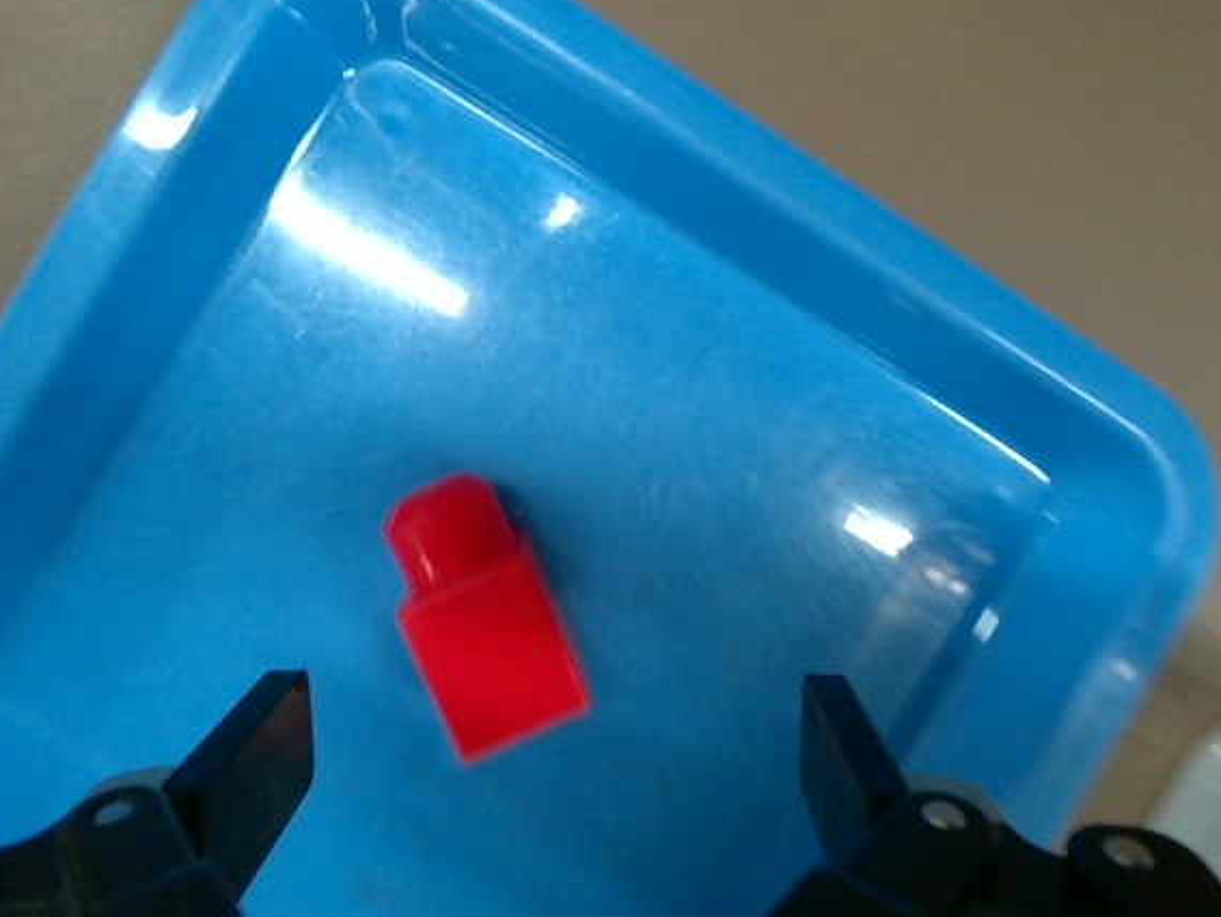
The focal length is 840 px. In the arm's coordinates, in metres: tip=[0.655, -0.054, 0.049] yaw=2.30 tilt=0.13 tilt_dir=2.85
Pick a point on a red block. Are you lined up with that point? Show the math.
Red block: pixel (484, 620)
Spot straight below the gripper: (551, 689)
Error right in the image ≈ -0.014 m
Error up in the image ≈ 0.015 m
Image right, in the arm's axes = (cos(yaw), sin(yaw)) = (cos(2.30), sin(2.30)) = (-0.666, 0.746)
Image up, in the arm's axes = (-sin(yaw), cos(yaw)) = (-0.746, -0.666)
Move = error right · image right + error up · image up = -0.014 · (-0.666, 0.746) + 0.015 · (-0.746, -0.666) = (-0.002, -0.020) m
Target = tip + move = (0.655, -0.054) + (-0.002, -0.020) = (0.653, -0.074) m
Distance to move = √((-0.002)² + (-0.020)²) = 0.02010 m
Lined up (within 0.02 m)? 0.02010 ≥ 0.02, so no
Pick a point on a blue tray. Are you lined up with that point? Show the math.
Blue tray: pixel (775, 171)
Spot straight below the gripper: (551, 689)
Error right in the image ≈ 0.050 m
Error up in the image ≈ 0.113 m
Image right, in the arm's axes = (cos(yaw), sin(yaw)) = (cos(2.30), sin(2.30)) = (-0.666, 0.746)
Image up, in the arm's axes = (-sin(yaw), cos(yaw)) = (-0.746, -0.666)
Move = error right · image right + error up · image up = 0.050 · (-0.666, 0.746) + 0.113 · (-0.746, -0.666) = (-0.118, -0.038) m
Target = tip + move = (0.655, -0.054) + (-0.118, -0.038) = (0.537, -0.092) m
Distance to move = √((-0.118)² + (-0.038)²) = 0.124 m
Lined up (within 0.02 m)? 0.124 ≥ 0.02, so no
